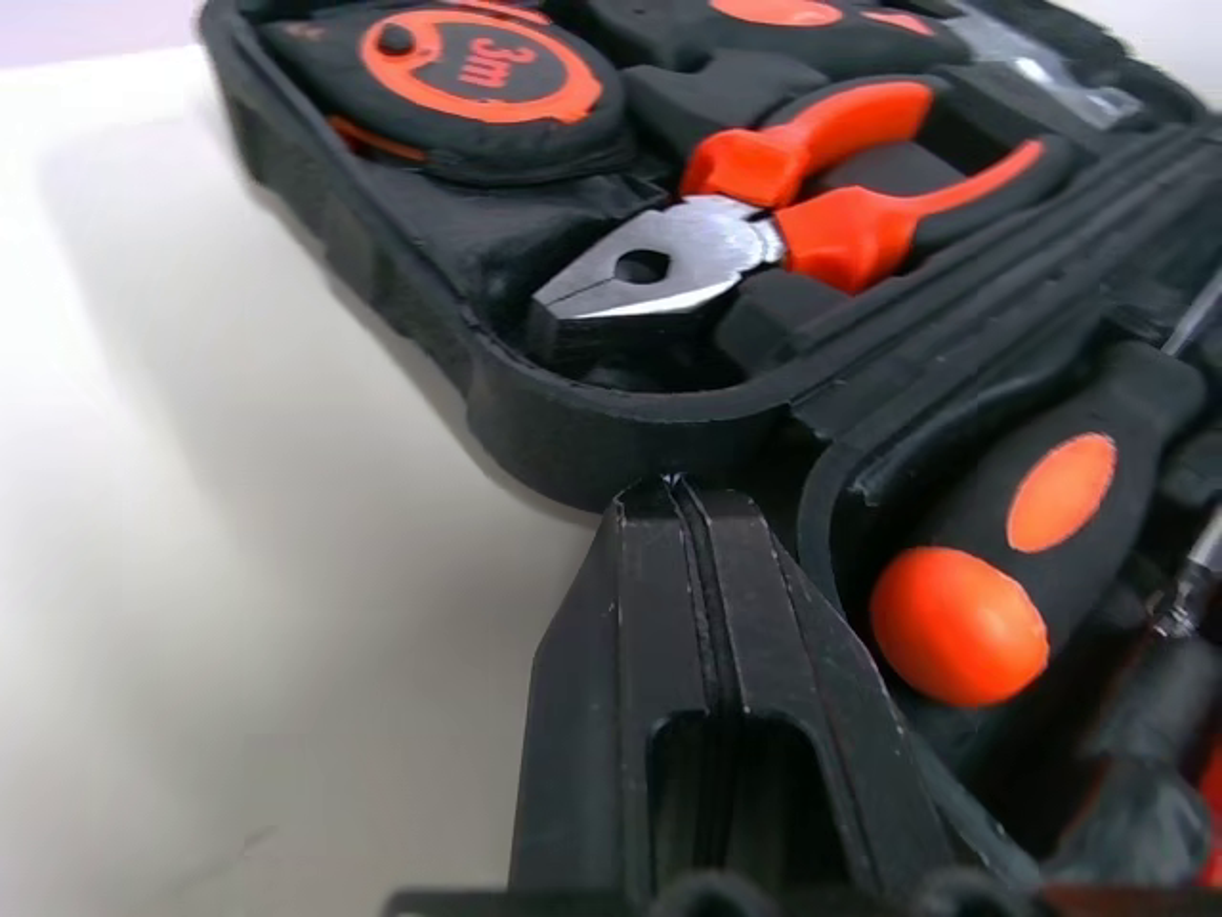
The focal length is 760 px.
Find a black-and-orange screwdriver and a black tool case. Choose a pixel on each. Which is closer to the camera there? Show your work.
Black-and-orange screwdriver: pixel (1020, 553), depth ≈ 9.6 cm
Black tool case: pixel (701, 654), depth ≈ 6.1 cm
Comparison: 6.1 < 9.6
Closer to the camera: black tool case
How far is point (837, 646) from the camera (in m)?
0.06
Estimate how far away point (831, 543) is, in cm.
9.0
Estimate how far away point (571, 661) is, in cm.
6.2
